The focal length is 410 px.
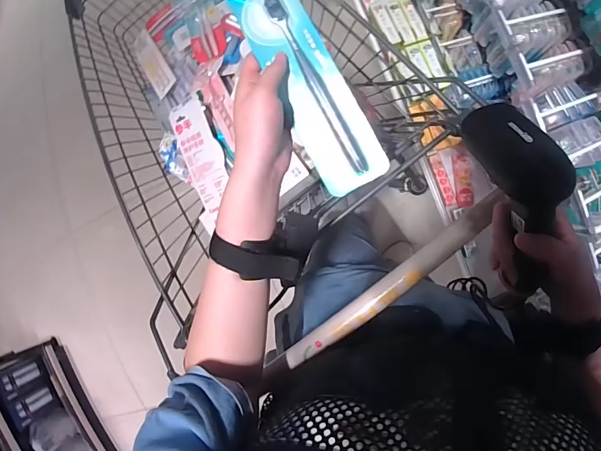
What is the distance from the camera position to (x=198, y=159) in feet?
2.454

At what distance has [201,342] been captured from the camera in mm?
358

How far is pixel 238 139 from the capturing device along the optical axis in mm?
334

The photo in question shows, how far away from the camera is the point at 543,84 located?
53.0cm

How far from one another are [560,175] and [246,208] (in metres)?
0.252

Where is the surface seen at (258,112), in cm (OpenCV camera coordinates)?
(-3.6, -9.0, 32.3)

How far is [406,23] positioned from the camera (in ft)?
3.531

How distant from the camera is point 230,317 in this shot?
352mm

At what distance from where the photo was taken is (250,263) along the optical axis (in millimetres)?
345

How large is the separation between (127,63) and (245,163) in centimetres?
73.2

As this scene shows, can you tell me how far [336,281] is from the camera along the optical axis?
0.577 metres

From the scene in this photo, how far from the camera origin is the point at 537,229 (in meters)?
0.275

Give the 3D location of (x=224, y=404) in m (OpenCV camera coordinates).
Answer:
(-0.066, 0.141, 0.299)

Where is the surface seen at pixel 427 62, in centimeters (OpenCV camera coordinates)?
(35.8, -48.1, 108.0)

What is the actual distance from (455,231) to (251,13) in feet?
0.974

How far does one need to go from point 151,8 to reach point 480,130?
0.910 meters
